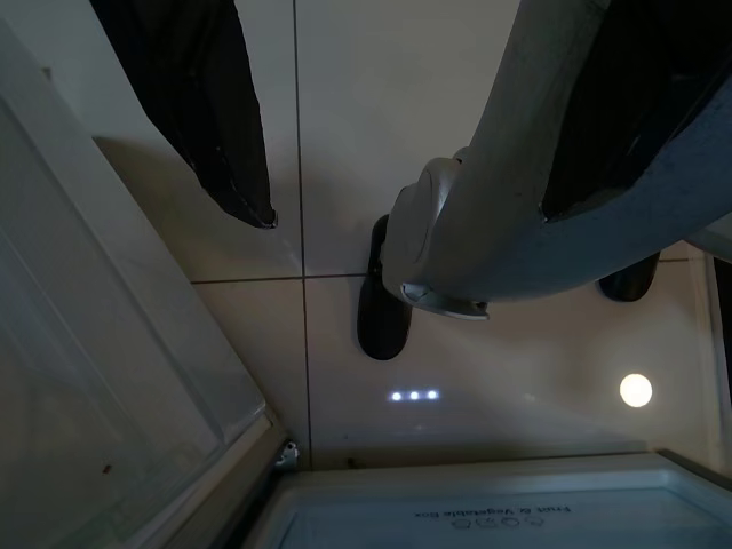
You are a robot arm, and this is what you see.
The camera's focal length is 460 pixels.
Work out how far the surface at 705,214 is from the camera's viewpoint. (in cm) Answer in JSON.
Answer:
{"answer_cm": 12.6}
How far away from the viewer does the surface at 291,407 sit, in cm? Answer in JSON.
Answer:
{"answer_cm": 59.9}
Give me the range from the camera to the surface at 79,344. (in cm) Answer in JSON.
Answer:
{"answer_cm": 27.6}
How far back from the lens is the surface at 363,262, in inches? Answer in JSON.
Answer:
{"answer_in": 24.0}
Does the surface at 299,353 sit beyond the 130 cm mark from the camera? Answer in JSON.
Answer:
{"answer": false}
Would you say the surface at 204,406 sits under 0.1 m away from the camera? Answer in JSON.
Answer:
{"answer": false}
